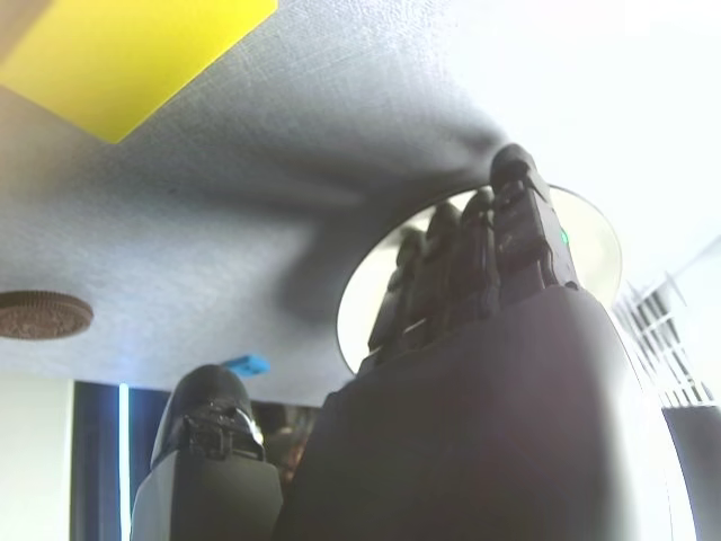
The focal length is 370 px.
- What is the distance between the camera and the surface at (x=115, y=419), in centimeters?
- about 53.0 centimeters
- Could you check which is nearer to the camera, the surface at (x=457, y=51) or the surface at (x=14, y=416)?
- the surface at (x=457, y=51)
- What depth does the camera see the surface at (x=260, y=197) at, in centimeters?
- about 16.2 centimeters
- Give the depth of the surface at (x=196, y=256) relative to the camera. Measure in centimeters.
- about 18.6 centimeters
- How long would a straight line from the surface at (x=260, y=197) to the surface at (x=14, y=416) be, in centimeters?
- about 50.3 centimeters
